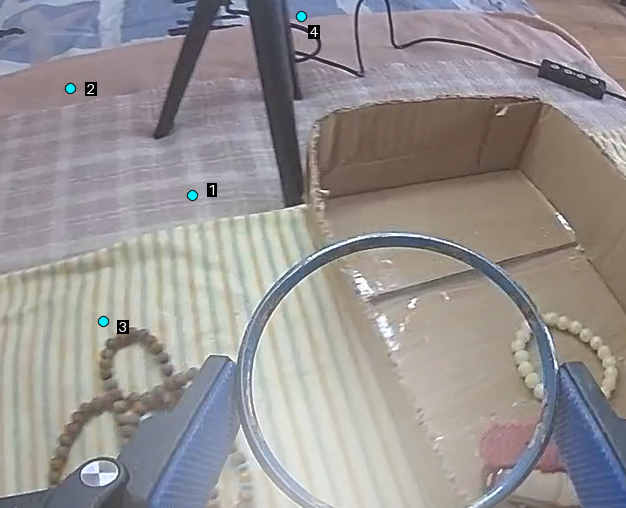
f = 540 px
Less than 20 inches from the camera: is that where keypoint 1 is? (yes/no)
Yes

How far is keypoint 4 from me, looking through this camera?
21.7 inches

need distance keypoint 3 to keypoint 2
9.9 inches

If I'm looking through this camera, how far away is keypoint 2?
16.5 inches

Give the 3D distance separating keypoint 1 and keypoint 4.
12.3 inches

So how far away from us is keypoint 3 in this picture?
10.7 inches

